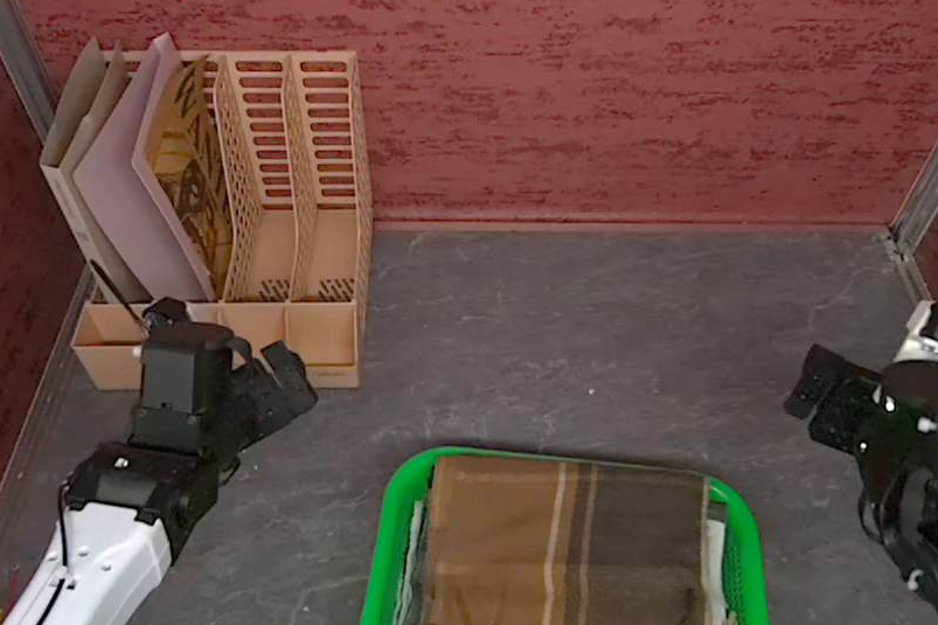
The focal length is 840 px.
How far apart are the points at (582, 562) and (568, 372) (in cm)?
30.8
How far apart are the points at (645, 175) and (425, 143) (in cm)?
31.5
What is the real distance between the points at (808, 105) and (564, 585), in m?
0.70
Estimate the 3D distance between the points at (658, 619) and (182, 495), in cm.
44.7
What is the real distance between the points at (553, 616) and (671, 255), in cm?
60.4
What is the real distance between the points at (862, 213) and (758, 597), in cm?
69.0
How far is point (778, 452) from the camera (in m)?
1.00
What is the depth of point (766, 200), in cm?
123.7
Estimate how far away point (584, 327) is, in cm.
112.4
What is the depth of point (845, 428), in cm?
68.7
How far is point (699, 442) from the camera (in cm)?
101.6
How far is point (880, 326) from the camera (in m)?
1.13
